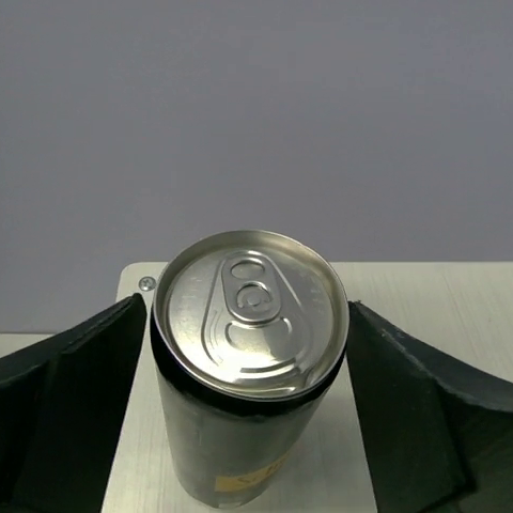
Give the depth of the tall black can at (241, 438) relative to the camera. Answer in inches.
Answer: Around 4.5 inches.
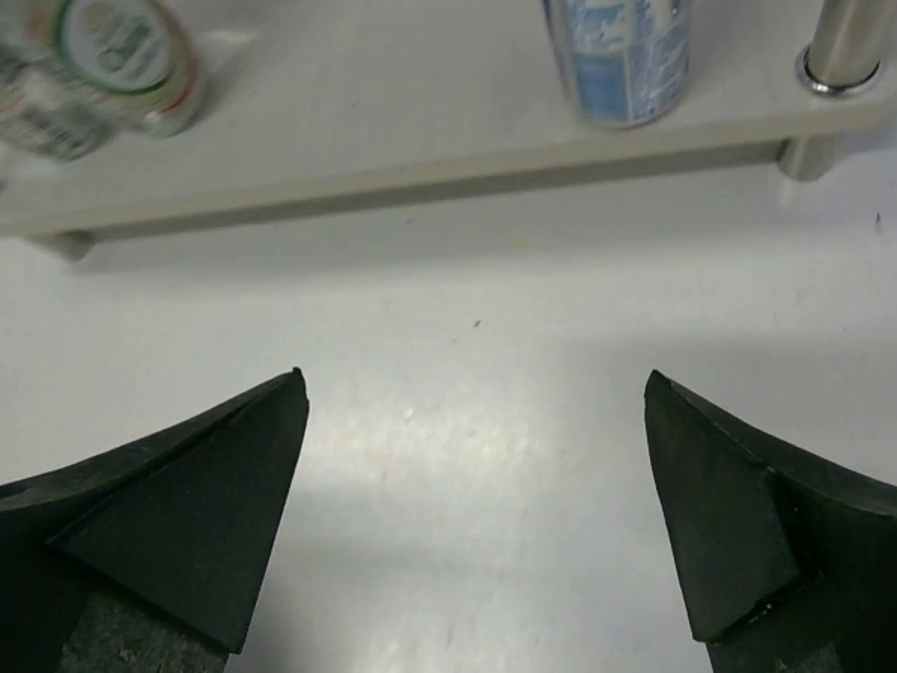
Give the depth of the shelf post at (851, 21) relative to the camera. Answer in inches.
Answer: Around 7.8 inches.
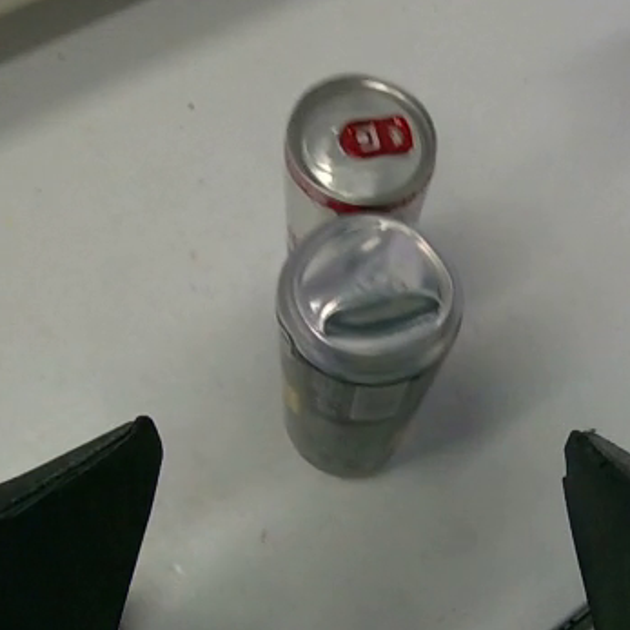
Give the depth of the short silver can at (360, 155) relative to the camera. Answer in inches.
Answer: Around 9.3 inches.
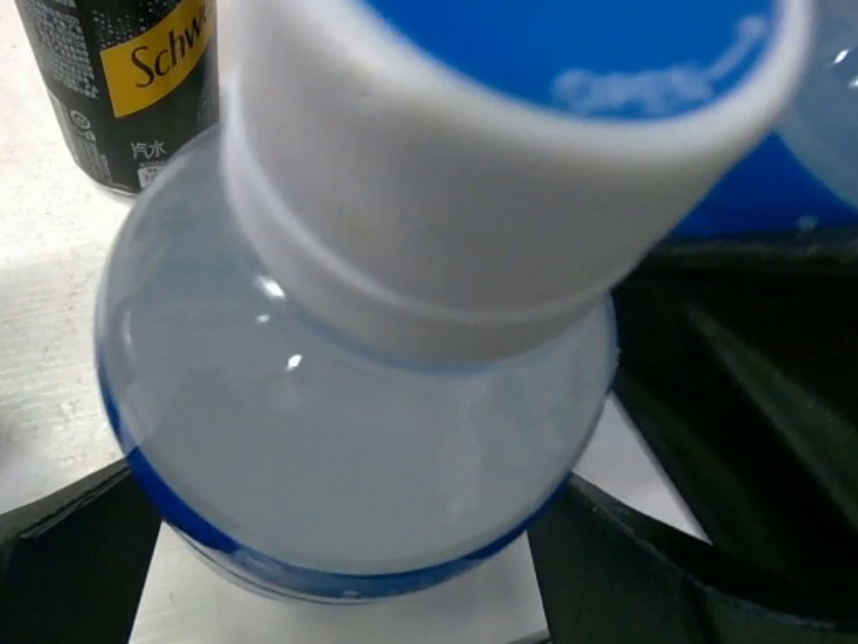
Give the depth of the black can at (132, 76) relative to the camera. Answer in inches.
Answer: Around 7.3 inches.
